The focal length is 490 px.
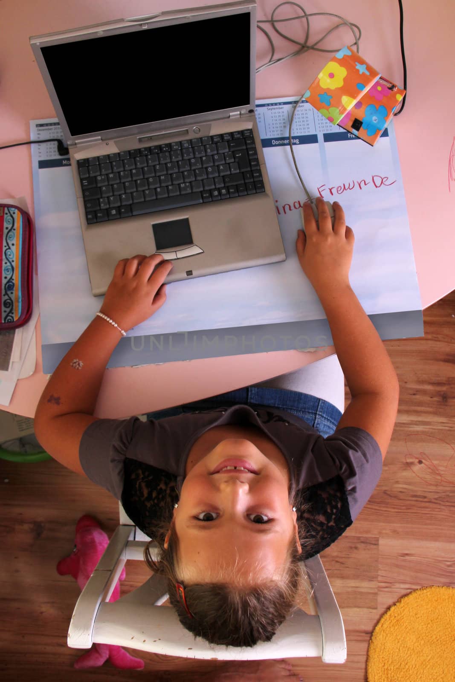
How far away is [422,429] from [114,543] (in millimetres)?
928

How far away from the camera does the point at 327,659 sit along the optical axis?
65cm

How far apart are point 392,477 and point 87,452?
3.12 feet

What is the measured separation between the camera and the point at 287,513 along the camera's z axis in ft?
2.26

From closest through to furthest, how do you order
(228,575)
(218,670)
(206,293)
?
(228,575)
(206,293)
(218,670)

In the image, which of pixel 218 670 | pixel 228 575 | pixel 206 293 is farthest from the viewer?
pixel 218 670

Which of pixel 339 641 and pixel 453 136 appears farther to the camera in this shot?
pixel 453 136

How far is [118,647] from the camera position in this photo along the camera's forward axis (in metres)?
1.28

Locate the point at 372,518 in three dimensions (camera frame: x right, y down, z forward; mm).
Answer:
(408, 500, 1372)

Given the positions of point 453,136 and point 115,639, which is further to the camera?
point 453,136

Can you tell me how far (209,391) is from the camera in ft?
2.62

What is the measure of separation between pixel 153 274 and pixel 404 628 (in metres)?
1.19

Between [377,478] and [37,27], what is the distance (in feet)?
3.22

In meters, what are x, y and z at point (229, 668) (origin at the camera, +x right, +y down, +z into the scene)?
(0.00, 0.86, 1.29)

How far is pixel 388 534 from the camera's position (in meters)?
1.37

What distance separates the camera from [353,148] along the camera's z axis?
2.82ft

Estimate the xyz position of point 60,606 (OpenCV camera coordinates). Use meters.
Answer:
(-0.46, 0.73, 1.34)

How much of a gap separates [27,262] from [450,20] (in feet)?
2.85

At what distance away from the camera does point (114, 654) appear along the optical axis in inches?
50.3

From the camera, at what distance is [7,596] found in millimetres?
1356

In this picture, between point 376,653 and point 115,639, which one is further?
point 376,653

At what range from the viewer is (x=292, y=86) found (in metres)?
0.88

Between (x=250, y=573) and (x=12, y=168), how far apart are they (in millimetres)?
765
